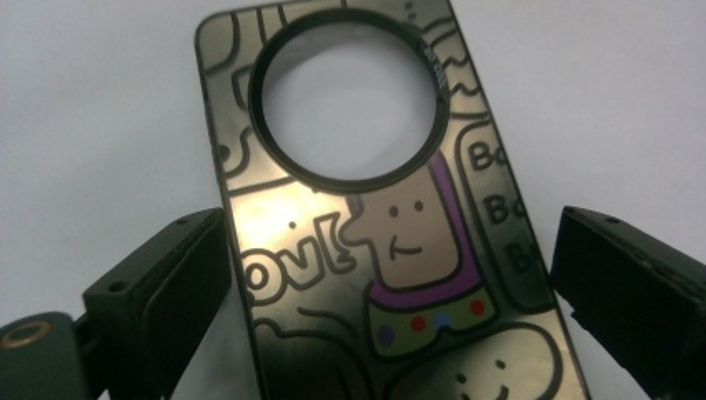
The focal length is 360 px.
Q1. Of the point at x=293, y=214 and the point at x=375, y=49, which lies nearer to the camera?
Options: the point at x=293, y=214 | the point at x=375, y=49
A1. the point at x=293, y=214

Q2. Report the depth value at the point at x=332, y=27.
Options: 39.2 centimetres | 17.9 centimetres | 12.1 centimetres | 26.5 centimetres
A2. 12.1 centimetres

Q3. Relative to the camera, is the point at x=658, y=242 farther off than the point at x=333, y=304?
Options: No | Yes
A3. No

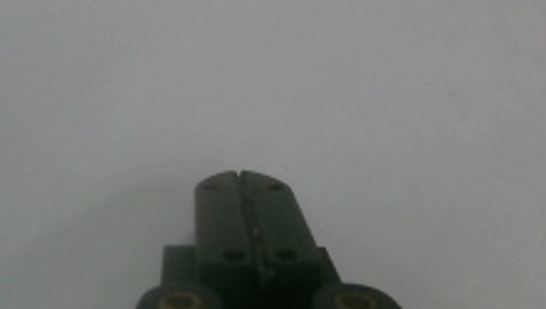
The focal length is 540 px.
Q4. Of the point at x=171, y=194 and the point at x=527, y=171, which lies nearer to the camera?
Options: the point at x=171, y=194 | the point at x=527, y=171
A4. the point at x=171, y=194

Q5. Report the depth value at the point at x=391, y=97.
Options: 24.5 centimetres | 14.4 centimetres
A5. 14.4 centimetres

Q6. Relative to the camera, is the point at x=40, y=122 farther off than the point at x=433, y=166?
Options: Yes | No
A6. No

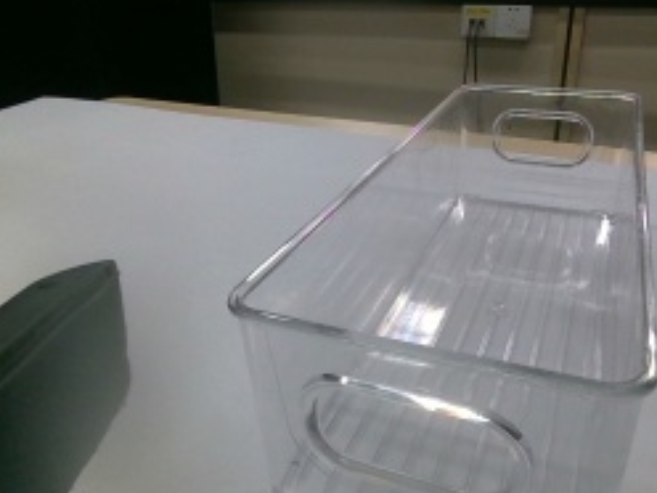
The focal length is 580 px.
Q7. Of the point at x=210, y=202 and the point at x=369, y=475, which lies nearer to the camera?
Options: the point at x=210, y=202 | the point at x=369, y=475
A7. the point at x=369, y=475

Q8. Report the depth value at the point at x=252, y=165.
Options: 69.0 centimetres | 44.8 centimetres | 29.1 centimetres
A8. 44.8 centimetres

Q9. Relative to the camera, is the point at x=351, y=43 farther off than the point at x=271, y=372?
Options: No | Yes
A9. Yes

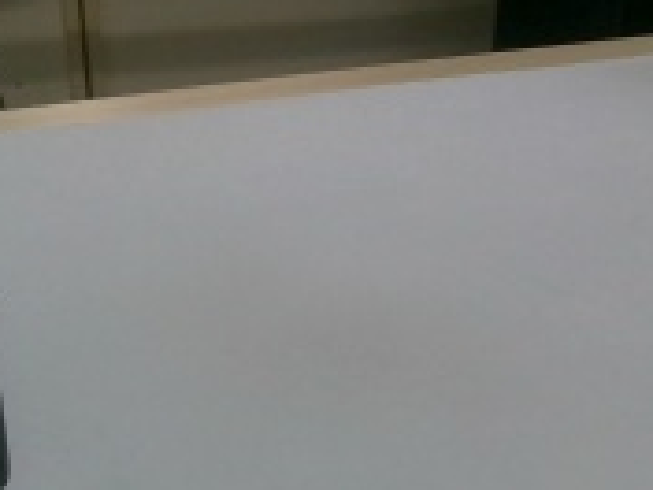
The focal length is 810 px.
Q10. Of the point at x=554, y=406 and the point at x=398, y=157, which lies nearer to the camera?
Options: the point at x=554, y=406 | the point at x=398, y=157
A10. the point at x=554, y=406

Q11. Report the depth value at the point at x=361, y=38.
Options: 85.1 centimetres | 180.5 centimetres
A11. 180.5 centimetres

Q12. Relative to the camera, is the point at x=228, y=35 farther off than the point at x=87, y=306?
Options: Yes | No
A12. Yes

